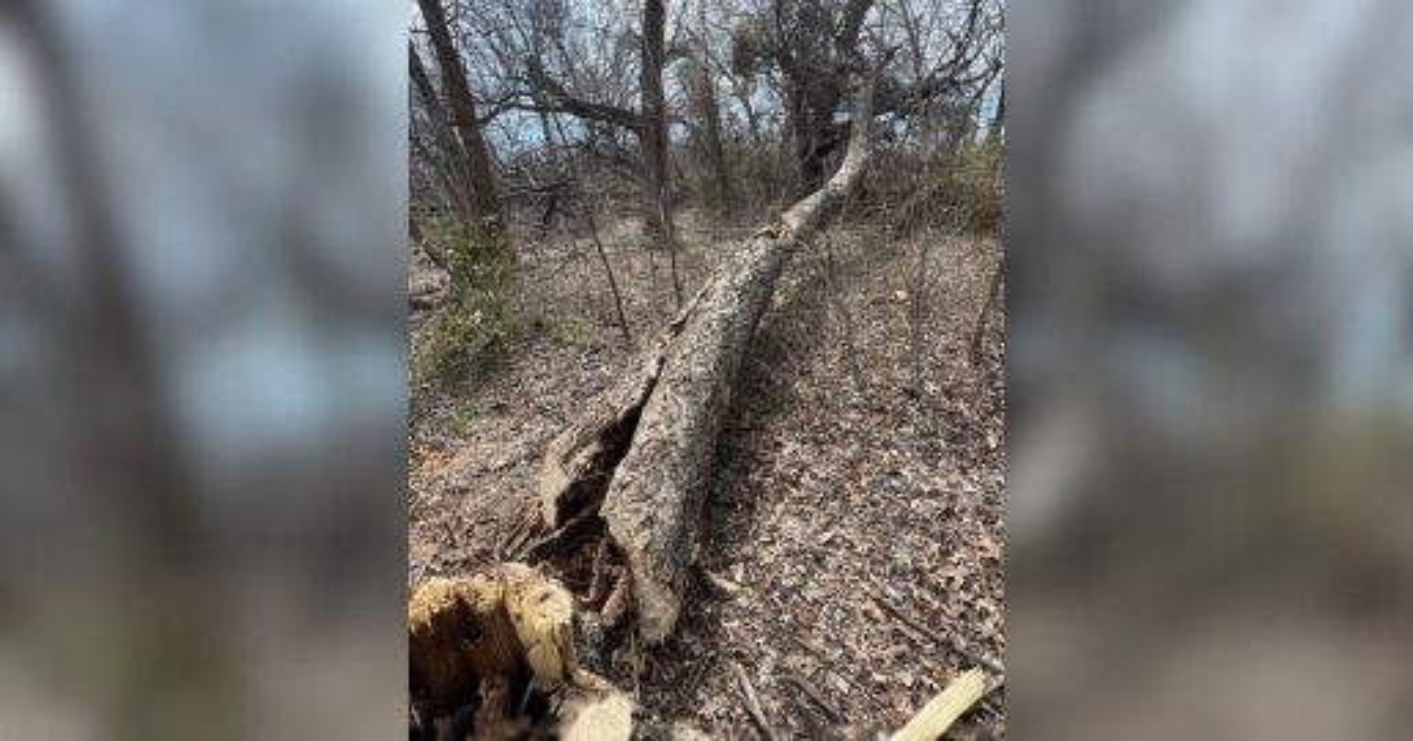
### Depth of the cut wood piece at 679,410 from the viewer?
Approx. 4.32 m.

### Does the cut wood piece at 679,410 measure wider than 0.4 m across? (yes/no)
Yes.

